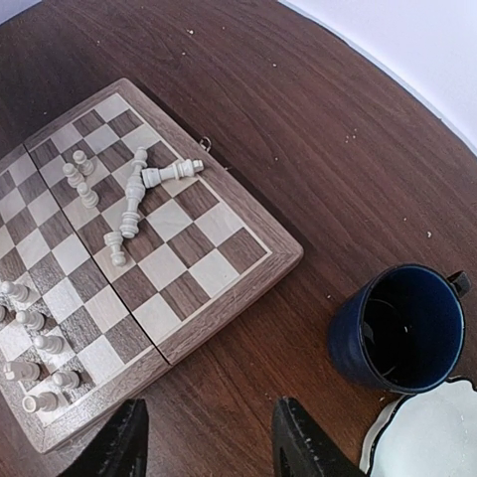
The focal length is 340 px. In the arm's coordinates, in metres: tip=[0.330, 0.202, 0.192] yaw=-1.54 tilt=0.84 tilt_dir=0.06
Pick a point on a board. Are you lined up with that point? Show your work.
Board: pixel (207, 252)
Where the gripper would land if it went straight down: (217, 393)
Offset right in the picture ≈ -0.007 m
Offset up in the picture ≈ 0.113 m
Picture right, in the arm's axes = (cos(yaw), sin(yaw)) = (cos(-1.54), sin(-1.54)) = (0.031, -1.000)
Picture up, in the arm's axes = (-sin(yaw), cos(yaw)) = (1.000, 0.031)
Move = offset right × picture right + offset up × picture up = -0.007 × (0.031, -1.000) + 0.113 × (1.000, 0.031) = (0.113, 0.011) m
Goal = tip + move = (0.330, 0.202) + (0.113, 0.011) = (0.443, 0.213) m
Length of the move = √(0.113² + 0.011²) = 0.114 m
Lined up (within 0.02 m)? 0.114 ≥ 0.02, so no
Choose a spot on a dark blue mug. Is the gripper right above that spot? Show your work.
Dark blue mug: pixel (397, 333)
Where the gripper would land if it went straight down: (217, 393)
Offset right in the picture ≈ 0.158 m
Offset up in the picture ≈ 0.037 m
Picture right, in the arm's axes = (cos(yaw), sin(yaw)) = (cos(-1.54), sin(-1.54)) = (0.031, -1.000)
Picture up, in the arm's axes = (-sin(yaw), cos(yaw)) = (1.000, 0.031)
Move = offset right × picture right + offset up × picture up = 0.158 × (0.031, -1.000) + 0.037 × (1.000, 0.031) = (0.042, -0.157) m
Goal = tip + move = (0.330, 0.202) + (0.042, -0.157) = (0.372, 0.045) m
Length of the move = √(0.042² + (-0.157)²) = 0.163 m
Lined up (within 0.02 m)? 0.163 ≥ 0.02, so no
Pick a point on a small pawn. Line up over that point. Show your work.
Small pawn: pixel (87, 196)
Where the gripper would land if it went straight down: (217, 393)
Offset right in the picture ≈ -0.115 m
Offset up in the picture ≈ 0.169 m
Picture right, in the arm's axes = (cos(yaw), sin(yaw)) = (cos(-1.54), sin(-1.54)) = (0.031, -1.000)
Picture up, in the arm's axes = (-sin(yaw), cos(yaw)) = (1.000, 0.031)
Move = offset right × picture right + offset up × picture up = -0.115 × (0.031, -1.000) + 0.169 × (1.000, 0.031) = (0.165, 0.120) m
Goal = tip + move = (0.330, 0.202) + (0.165, 0.120) = (0.495, 0.322) m
Length of the move = √(0.165² + 0.120²) = 0.204 m
Lined up to begin with (within 0.02 m)? 0.204 ≥ 0.02, so no
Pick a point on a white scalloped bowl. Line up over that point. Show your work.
White scalloped bowl: pixel (439, 432)
Where the gripper would land if it went straight down: (217, 393)
Offset right in the picture ≈ 0.197 m
Offset up in the picture ≈ -0.062 m
Picture right, in the arm's axes = (cos(yaw), sin(yaw)) = (cos(-1.54), sin(-1.54)) = (0.031, -1.000)
Picture up, in the arm's axes = (-sin(yaw), cos(yaw)) = (1.000, 0.031)
Move = offset right × picture right + offset up × picture up = 0.197 × (0.031, -1.000) + (-0.062) × (1.000, 0.031) = (-0.056, -0.199) m
Goal = tip + move = (0.330, 0.202) + (-0.056, -0.199) = (0.274, 0.003) m
Length of the move = √((-0.056)² + (-0.199)²) = 0.207 m
Lined up to begin with (within 0.02 m)? 0.207 ≥ 0.02, so no
